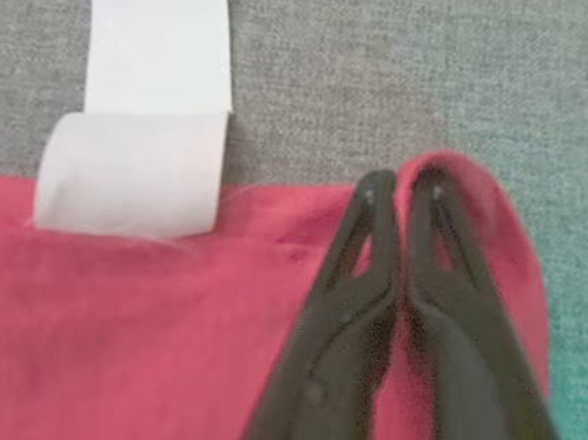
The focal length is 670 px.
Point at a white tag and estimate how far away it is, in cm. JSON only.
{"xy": [130, 172], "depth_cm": 10.6}
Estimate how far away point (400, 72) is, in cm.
12.3
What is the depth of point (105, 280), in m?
0.102
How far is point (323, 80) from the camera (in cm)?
12.1
